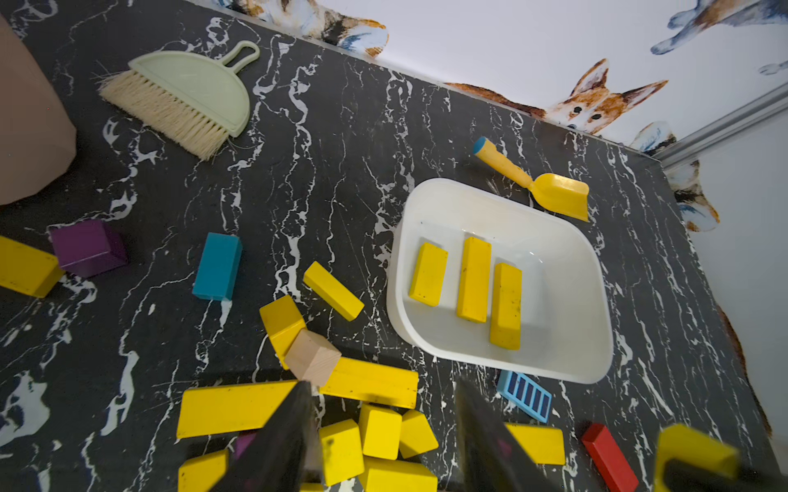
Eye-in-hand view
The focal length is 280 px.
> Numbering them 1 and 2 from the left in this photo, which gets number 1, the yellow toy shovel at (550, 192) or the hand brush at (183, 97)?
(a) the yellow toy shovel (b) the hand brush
b
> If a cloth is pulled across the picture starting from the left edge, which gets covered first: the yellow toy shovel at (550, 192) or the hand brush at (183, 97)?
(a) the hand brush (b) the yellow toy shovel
a
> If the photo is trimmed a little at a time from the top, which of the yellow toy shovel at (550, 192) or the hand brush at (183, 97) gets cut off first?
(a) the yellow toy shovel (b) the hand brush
b
